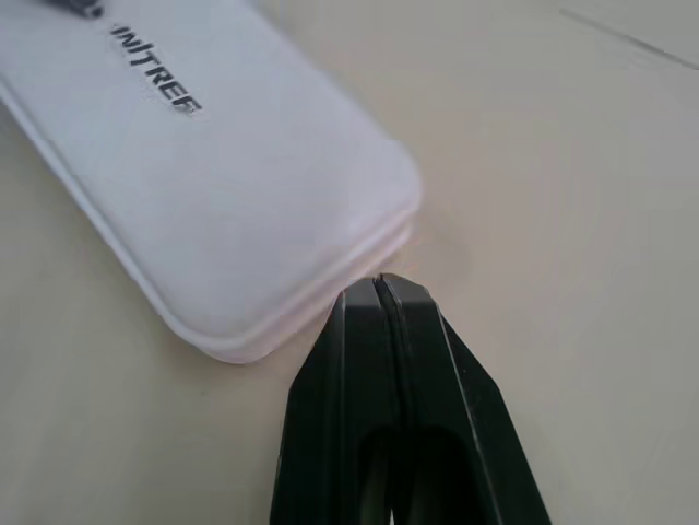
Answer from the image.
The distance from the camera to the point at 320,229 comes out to 10.7 cm.
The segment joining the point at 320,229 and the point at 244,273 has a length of 2.2 cm.
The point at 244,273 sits 10.1 cm from the camera.
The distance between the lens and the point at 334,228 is 10.8 cm.
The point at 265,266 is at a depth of 10.2 cm.
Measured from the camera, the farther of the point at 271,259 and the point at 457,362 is the point at 271,259.
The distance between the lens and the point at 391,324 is 6.8 cm.
